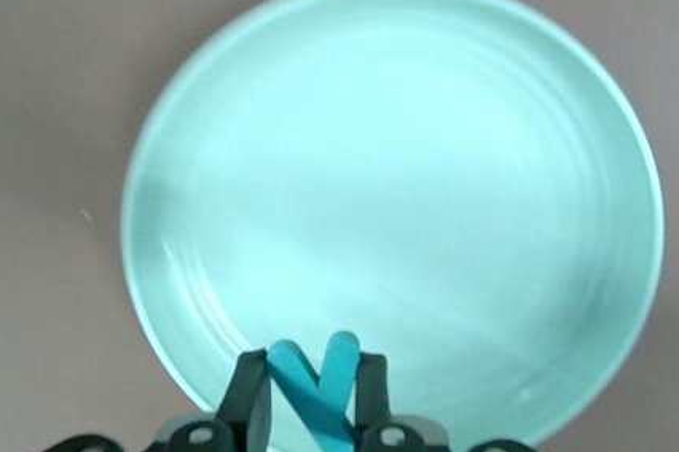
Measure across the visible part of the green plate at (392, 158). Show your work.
Physical span ~ 19.5 cm
Edge pixels: (132, 157), (662, 254)
Span in the image = sqrt((662 - 132)**2 + (254 - 157)**2) = 539 px
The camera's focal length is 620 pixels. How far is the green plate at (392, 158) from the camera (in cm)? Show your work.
Distance from the camera = focal length * physical span / span in the image = 620 * 19.5 / 539 = 22.4 cm
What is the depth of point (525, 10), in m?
0.205
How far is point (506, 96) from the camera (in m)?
0.227
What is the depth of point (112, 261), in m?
0.257
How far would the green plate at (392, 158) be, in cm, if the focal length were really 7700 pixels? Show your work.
Distance from the camera = focal length * physical span / span in the image = 7700 * 19.5 / 539 = 278.6 cm
